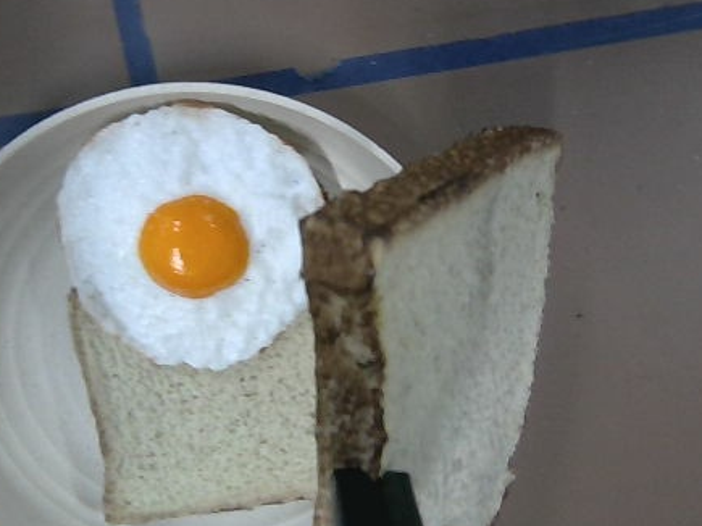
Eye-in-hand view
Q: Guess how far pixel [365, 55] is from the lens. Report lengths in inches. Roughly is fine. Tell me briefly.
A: The depth of pixel [365, 55] is 11 in.
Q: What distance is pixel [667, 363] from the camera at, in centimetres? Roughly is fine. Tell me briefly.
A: The z-distance from the camera to pixel [667, 363] is 32 cm.
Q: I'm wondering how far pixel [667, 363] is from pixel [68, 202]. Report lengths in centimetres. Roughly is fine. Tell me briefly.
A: From pixel [68, 202] to pixel [667, 363] it is 24 cm.
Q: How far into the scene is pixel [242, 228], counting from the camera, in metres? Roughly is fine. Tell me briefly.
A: Relative to the camera, pixel [242, 228] sits at a depth of 0.25 m.
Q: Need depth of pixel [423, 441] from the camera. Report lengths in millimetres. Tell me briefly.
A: From the lens, pixel [423, 441] is about 172 mm away.
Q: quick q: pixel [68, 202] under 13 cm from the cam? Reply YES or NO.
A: NO
